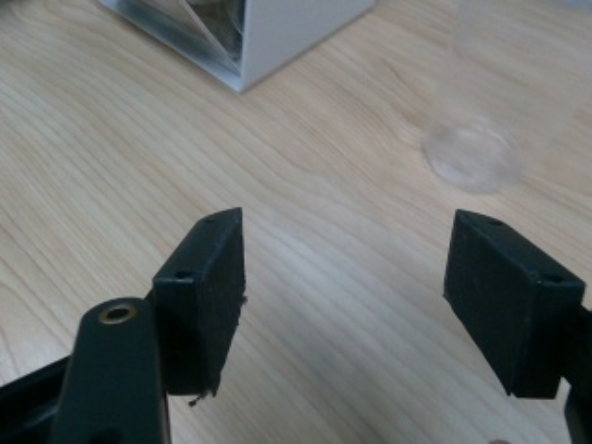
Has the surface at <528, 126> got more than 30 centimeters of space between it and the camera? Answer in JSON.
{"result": false}
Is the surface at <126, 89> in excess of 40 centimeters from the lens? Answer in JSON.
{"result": false}
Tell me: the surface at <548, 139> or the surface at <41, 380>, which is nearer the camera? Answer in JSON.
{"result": "surface at <41, 380>"}
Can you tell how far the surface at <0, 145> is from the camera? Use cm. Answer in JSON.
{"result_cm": 19.9}
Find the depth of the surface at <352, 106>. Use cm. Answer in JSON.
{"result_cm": 21.8}
